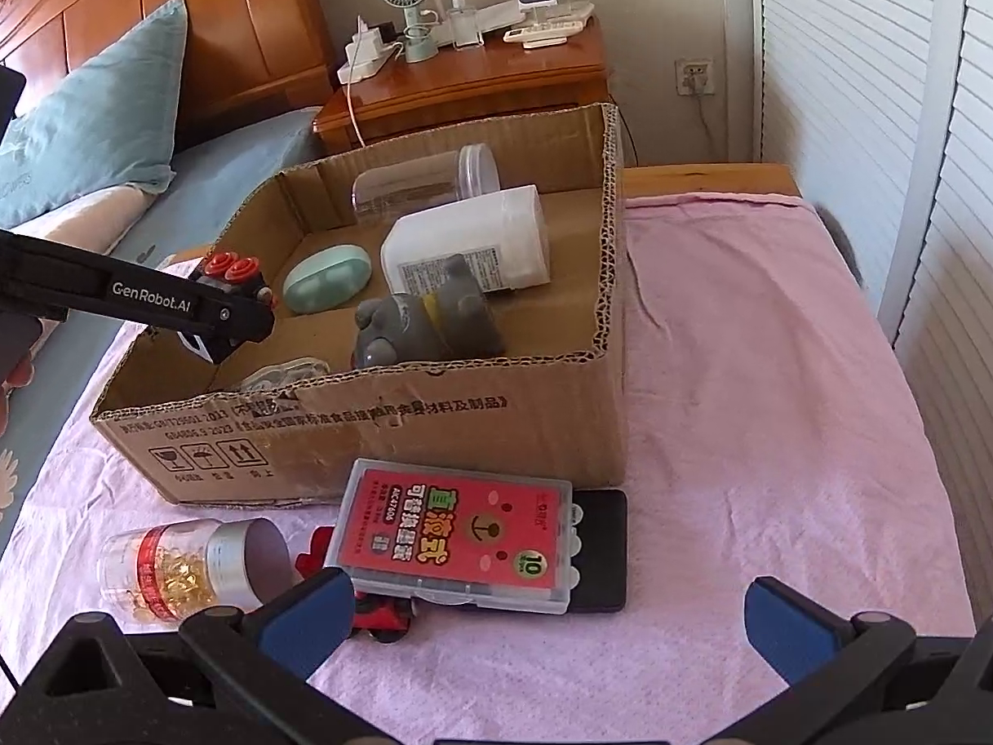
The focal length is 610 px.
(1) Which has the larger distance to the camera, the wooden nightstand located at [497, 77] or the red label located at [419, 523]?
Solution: The wooden nightstand.
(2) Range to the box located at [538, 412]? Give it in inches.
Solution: It's about 8.4 in away.
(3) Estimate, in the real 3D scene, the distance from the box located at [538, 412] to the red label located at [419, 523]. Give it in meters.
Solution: ~0.060 m
